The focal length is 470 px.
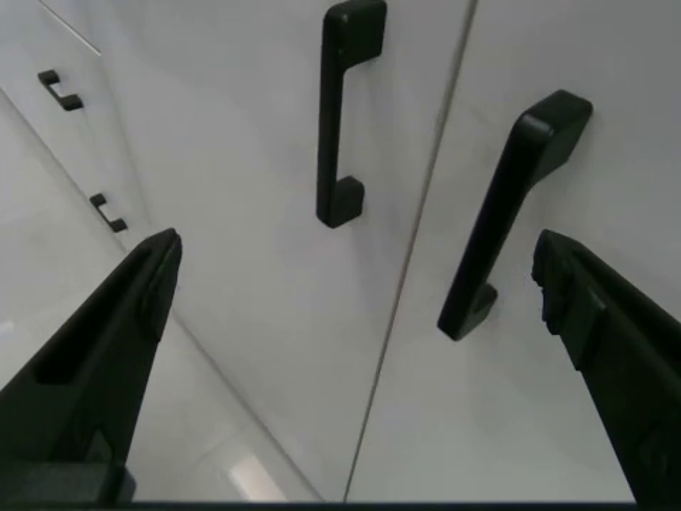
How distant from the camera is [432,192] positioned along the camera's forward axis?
0.590ft

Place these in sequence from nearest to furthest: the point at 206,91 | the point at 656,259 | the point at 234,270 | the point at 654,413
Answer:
the point at 654,413, the point at 656,259, the point at 206,91, the point at 234,270

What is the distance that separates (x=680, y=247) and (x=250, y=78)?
0.21 metres

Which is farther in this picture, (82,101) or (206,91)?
(82,101)

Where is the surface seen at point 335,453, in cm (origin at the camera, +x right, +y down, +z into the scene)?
(-0.5, 19.0, 44.1)

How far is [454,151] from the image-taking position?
0.529ft

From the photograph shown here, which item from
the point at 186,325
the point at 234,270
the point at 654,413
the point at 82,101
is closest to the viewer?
the point at 654,413

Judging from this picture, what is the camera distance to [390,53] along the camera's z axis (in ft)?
0.53

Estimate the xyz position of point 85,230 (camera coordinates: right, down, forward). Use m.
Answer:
(-0.563, -0.054, 1.000)

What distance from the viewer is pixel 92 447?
0.07m

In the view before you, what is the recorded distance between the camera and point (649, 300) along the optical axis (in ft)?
0.30

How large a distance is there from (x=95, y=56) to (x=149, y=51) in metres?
0.18

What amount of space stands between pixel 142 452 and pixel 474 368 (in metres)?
0.65

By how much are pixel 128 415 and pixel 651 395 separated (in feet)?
0.31

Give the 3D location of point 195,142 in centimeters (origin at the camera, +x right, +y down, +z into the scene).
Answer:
(-11.5, -8.9, 36.1)

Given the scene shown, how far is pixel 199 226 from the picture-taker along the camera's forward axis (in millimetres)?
459

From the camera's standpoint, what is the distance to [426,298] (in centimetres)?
21.6

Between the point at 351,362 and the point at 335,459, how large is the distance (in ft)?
0.60

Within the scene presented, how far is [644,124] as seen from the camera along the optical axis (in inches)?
4.34

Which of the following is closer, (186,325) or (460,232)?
(460,232)

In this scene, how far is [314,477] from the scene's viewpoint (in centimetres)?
56.3

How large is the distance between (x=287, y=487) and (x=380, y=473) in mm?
359

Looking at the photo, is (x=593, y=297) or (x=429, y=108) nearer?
(x=593, y=297)
